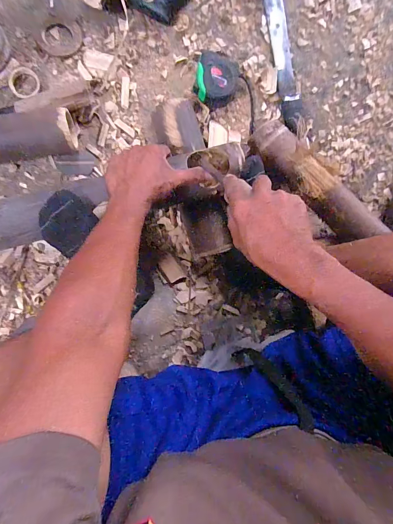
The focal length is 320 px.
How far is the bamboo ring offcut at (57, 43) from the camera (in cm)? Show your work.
Endpoints: (35, 39), (82, 39)
Real size ≈ 8.5 cm
Size in pixels = 82 - 35 = 47 px
Depth = focal length · real size / size in pixels = 320 · 8.5 / 47 = 57.9 cm
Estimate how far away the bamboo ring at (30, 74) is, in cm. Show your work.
Endpoints: (23, 66), (23, 99)
Real size ≈ 5.9 cm
Size in pixels = 99 - 66 = 33 px
Depth = focal length · real size / size in pixels = 320 · 5.9 / 33 = 57.2 cm
